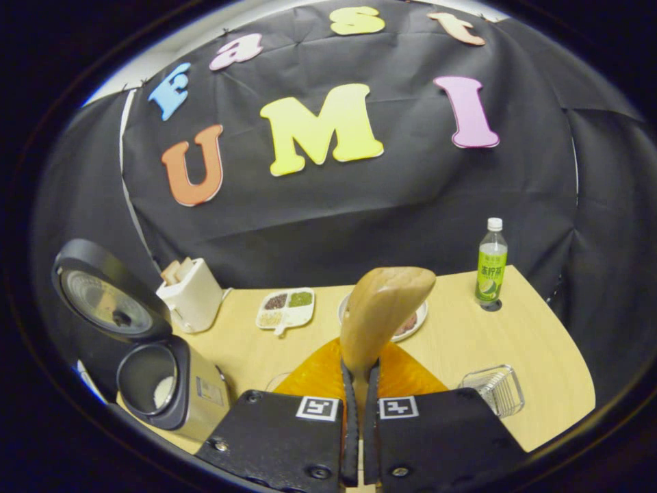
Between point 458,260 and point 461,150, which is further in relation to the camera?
point 458,260

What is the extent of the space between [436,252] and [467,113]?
0.531m

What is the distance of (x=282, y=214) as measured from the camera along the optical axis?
69.7 centimetres

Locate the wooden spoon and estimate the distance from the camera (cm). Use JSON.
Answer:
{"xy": [382, 308], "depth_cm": 8.5}

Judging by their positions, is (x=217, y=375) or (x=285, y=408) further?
(x=217, y=375)

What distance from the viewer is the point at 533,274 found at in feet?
1.879

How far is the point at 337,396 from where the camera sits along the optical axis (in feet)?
0.243

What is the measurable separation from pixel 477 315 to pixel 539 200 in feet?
1.776

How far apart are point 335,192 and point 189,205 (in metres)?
0.559

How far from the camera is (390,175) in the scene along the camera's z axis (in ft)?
1.941

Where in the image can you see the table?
[533, 342]

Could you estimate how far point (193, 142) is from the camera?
62.0cm

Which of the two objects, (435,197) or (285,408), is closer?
(285,408)

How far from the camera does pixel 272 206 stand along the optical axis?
27.24 inches

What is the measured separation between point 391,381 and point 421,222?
24.28 inches

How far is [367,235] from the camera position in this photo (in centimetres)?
67.3

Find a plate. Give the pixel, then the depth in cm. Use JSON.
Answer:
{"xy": [419, 320], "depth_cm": 41.1}

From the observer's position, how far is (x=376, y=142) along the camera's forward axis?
0.565m

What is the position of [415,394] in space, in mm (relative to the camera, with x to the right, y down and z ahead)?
(35, 73, 70)

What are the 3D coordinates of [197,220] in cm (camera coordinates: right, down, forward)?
(-51.7, -11.3, 74.9)
